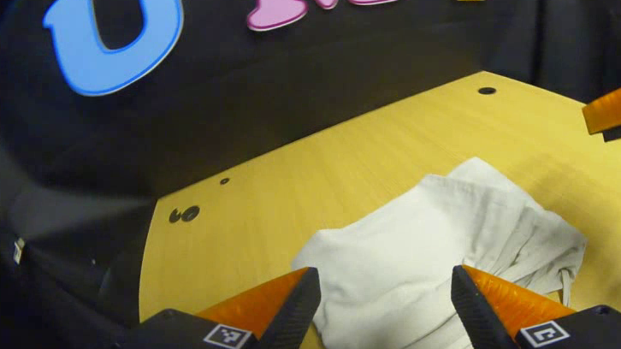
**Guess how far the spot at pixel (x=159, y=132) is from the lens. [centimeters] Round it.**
Approximately 47 cm.

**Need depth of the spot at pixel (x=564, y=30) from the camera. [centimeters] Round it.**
Approximately 47 cm.

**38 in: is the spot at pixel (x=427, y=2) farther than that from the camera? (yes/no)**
No.

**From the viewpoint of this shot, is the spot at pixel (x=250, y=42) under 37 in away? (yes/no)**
Yes.

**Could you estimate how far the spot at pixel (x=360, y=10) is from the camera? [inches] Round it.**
Approximately 17 in.

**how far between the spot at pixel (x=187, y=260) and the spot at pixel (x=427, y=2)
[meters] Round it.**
Approximately 0.76 m.

